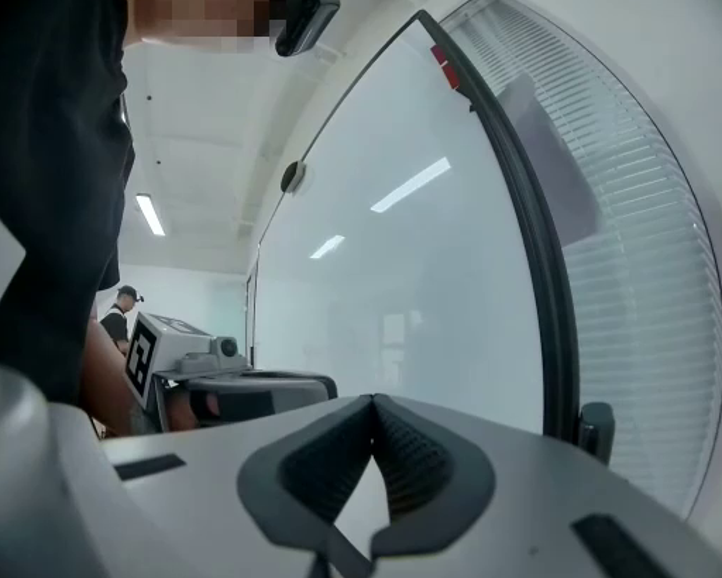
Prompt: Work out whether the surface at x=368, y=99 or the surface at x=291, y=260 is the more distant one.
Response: Comparing the surface at x=291, y=260 and the surface at x=368, y=99, the more distant object is the surface at x=291, y=260.

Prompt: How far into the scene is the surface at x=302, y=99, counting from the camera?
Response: Looking through the camera, the surface at x=302, y=99 is about 178 centimeters away.

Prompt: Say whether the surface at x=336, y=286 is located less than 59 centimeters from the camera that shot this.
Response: yes

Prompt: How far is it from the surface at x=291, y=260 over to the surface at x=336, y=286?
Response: A straight line from the surface at x=291, y=260 to the surface at x=336, y=286 would be 29 centimeters long.

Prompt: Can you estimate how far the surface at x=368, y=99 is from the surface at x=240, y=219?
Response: Between the surface at x=240, y=219 and the surface at x=368, y=99, the distance is 435 centimeters.

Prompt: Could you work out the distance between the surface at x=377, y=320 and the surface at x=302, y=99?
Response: A string stretched from the surface at x=377, y=320 to the surface at x=302, y=99 would measure 263 centimeters.

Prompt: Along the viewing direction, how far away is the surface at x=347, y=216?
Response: The distance from the camera to the surface at x=347, y=216 is 34 centimeters.

